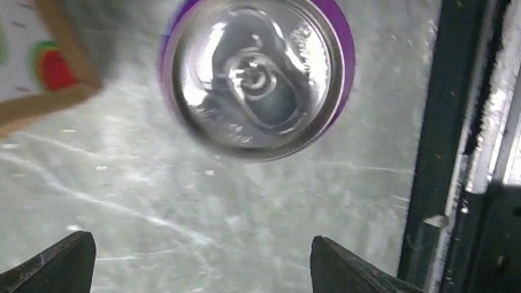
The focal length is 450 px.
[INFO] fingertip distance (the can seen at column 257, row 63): 59 millimeters
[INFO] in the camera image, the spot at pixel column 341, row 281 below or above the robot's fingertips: below
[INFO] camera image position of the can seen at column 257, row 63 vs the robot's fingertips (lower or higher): higher
